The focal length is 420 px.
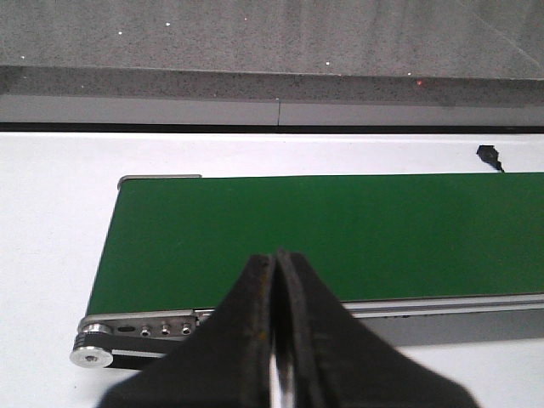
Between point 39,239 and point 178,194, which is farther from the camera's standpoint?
point 39,239

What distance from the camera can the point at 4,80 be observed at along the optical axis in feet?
1.743

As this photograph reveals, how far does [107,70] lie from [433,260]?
43.7cm

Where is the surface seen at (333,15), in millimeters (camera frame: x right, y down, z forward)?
(106, -295, 730)

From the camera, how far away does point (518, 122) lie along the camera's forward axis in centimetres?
64.2

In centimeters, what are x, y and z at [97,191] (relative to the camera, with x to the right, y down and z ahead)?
(-20.7, 0.8, 49.3)

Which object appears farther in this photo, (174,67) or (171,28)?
(171,28)

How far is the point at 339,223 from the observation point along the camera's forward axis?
1.260 feet

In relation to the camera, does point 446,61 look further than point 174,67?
Yes

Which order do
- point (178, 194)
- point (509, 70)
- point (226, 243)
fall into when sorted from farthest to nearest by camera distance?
1. point (509, 70)
2. point (178, 194)
3. point (226, 243)

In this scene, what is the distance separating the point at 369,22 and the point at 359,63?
0.579 feet

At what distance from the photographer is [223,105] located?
1.893 feet

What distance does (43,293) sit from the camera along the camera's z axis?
1.269 feet

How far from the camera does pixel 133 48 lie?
0.572m

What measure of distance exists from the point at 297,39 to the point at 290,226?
365 millimetres

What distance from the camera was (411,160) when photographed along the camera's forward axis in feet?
1.906

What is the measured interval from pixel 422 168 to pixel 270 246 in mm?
302

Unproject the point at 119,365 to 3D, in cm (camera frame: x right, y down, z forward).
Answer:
(-10.9, 12.8, 30.0)

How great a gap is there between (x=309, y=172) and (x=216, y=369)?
488 millimetres

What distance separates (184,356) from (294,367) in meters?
0.023

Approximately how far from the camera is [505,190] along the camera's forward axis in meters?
0.434

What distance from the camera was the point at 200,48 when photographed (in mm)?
583

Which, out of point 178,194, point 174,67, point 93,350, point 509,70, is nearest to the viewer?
point 93,350
